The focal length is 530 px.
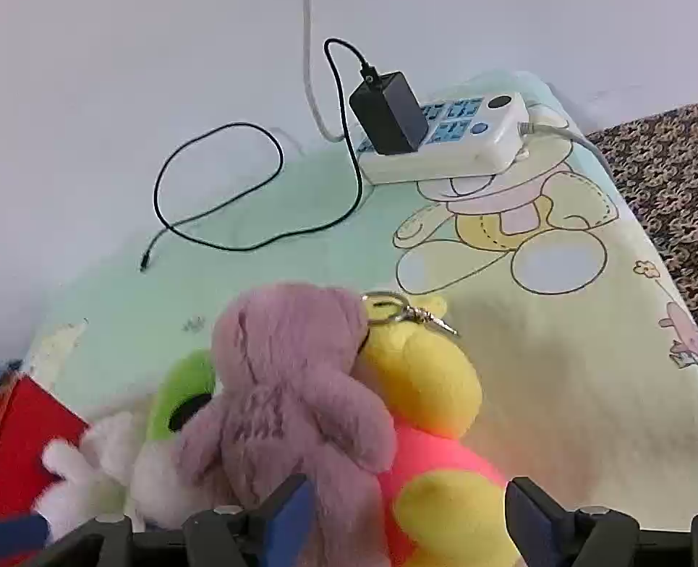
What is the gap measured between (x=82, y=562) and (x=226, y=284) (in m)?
0.464

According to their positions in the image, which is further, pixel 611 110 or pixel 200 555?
pixel 611 110

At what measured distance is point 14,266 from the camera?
0.749 meters

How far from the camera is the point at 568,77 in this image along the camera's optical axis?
572mm

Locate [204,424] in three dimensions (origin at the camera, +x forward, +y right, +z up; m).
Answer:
(0.220, -0.063, -0.059)

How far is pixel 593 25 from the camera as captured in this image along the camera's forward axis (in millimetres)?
526

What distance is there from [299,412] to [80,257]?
672 mm

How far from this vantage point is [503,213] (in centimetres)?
39.7

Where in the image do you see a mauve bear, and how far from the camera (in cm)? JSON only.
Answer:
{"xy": [283, 406], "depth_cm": 20.7}

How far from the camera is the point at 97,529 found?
0.256 feet

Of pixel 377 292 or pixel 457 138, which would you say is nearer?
pixel 377 292

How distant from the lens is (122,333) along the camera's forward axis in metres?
0.576

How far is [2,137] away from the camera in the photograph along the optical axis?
607 mm

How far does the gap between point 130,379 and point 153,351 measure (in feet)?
0.120

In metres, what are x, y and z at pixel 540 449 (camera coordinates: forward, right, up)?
(0.252, 0.097, -0.084)

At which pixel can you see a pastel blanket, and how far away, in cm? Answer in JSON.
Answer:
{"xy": [565, 362], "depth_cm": 28.1}

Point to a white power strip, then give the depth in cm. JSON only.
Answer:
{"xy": [456, 131], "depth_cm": 45.1}

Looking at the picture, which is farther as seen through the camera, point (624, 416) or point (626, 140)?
point (626, 140)

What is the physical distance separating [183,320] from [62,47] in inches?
14.74

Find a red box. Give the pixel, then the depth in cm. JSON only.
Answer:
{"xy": [8, 442], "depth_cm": 29.6}

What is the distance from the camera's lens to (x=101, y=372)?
1.767 ft
